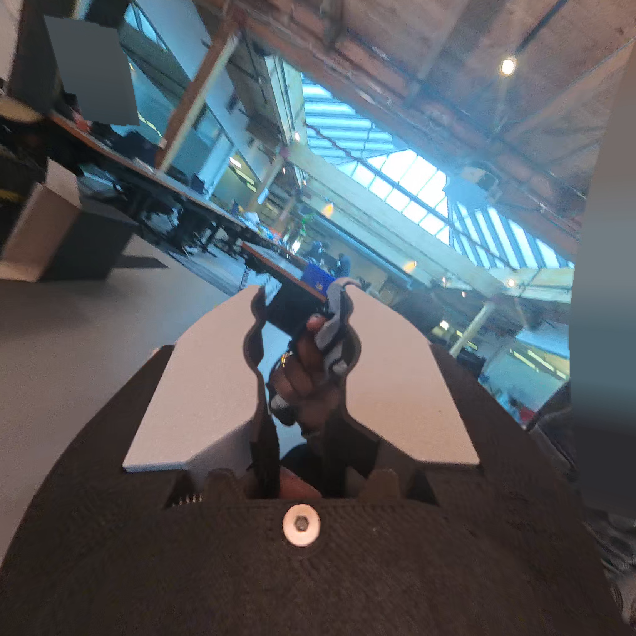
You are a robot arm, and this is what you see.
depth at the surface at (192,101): 158.6 inches.
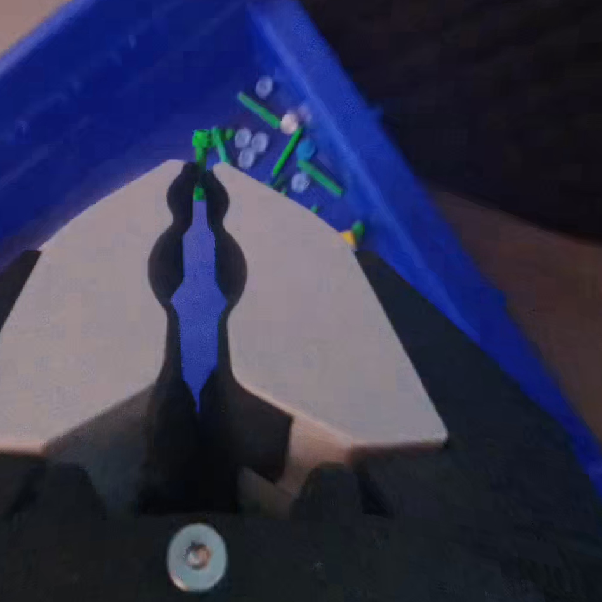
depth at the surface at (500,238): 9.1 inches.
